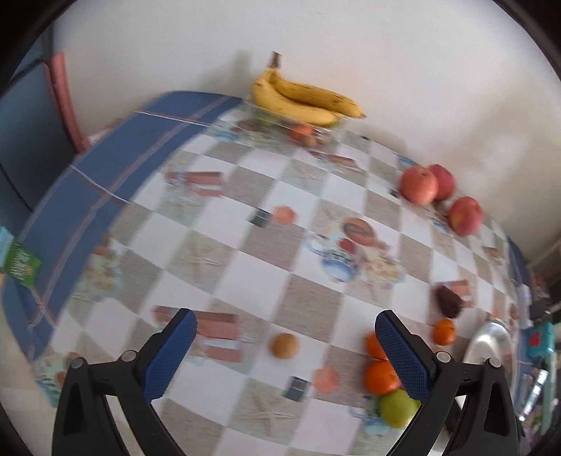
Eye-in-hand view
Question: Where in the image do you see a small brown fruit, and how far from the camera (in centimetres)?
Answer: (284,346), 18.0 cm

